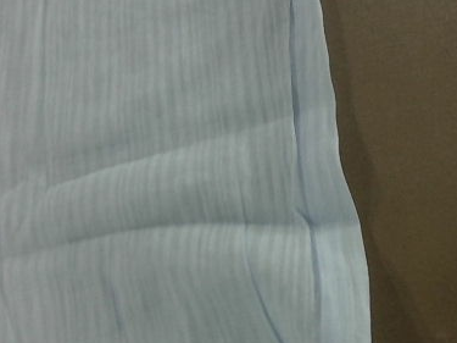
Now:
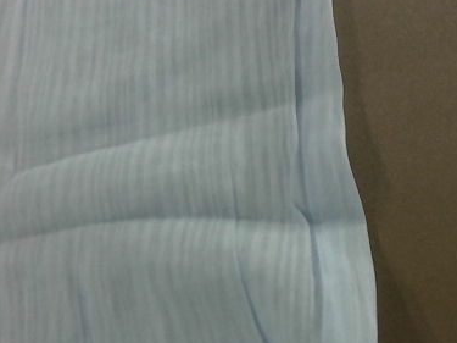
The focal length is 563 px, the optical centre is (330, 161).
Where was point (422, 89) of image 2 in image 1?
[407, 99]
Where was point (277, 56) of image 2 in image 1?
[275, 72]
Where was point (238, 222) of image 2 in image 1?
[247, 227]
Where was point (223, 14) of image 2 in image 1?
[224, 33]
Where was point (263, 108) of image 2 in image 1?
[265, 121]
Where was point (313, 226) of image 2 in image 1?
[313, 228]
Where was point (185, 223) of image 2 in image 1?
[201, 229]
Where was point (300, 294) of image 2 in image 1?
[303, 290]
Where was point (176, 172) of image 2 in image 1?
[190, 183]
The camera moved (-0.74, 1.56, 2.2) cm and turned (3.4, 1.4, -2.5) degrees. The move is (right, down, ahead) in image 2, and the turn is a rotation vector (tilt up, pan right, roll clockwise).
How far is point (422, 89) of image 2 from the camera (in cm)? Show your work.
In image 1: (407, 99)
Lens distortion: small
With the camera's turn undone = (407, 99) rotated by (-3.4, -1.4, 2.5) degrees = (395, 136)
Parallax in y = 136 − 89 = 47 px
Pixels from centre = 136 − 161 = -25 px
Depth = (focal length × move down − pixels from centre × move ahead) ÷ parallax = (563 × 1.56 − (-25) × 2.2) ÷ 47 = (878.28 − (-55)) ÷ 47 = 933.28 ÷ 47 = 19.9 cm
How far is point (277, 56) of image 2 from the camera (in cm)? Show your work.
In image 1: (275, 72)
Lens distortion: small
With the camera's turn undone = (275, 72) rotated by (-3.4, -1.4, 2.5) degrees = (265, 103)
Parallax in y = 103 − 56 = 47 px
Pixels from centre = 103 − 161 = -58 px
Depth = (focal length × move down − pixels from centre × move ahead) ÷ parallax = (563 × 1.56 − (-58) × 2.2) ÷ 47 = (878.28 − (-127.6)) ÷ 47 = 1005.88 ÷ 47 = 21.4 cm
